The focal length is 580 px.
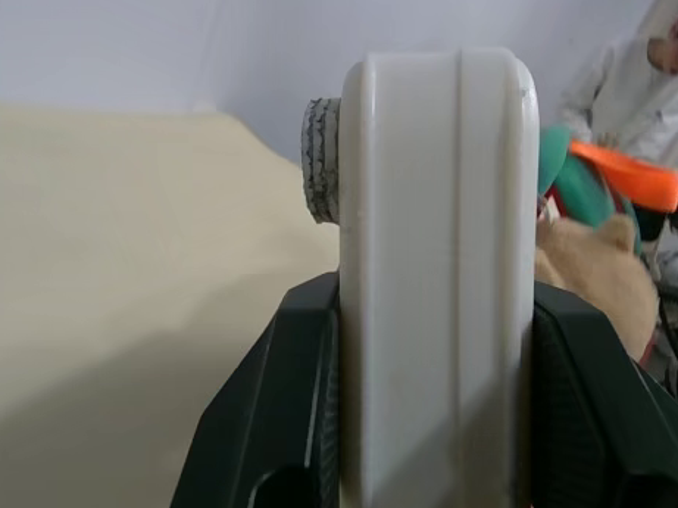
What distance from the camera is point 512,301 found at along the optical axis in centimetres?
7.4

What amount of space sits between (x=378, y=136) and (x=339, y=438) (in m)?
0.04

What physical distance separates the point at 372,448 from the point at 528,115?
0.160 ft

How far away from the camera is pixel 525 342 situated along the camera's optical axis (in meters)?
0.07

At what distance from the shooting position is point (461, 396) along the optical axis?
0.241 ft

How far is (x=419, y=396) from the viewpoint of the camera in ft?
0.24

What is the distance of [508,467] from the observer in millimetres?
73

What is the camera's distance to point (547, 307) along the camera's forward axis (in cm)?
7.7

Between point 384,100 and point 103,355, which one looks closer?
point 384,100

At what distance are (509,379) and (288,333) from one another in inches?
1.14

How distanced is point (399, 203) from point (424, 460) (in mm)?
34

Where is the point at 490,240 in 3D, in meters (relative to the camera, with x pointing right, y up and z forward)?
(0.020, 0.002, 0.075)

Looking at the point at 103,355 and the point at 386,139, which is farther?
the point at 103,355

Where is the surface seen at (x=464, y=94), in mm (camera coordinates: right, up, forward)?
(17, 22, 78)

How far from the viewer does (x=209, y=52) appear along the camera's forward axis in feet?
2.62

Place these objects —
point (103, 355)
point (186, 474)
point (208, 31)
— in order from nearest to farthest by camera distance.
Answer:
point (186, 474) → point (103, 355) → point (208, 31)

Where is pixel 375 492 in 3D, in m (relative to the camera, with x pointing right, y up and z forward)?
(0.005, -0.031, 0.074)

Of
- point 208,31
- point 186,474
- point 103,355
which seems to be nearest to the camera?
point 186,474

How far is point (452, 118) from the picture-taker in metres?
0.08

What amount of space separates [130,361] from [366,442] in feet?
0.99

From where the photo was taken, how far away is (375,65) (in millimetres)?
81

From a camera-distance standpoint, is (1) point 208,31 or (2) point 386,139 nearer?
(2) point 386,139
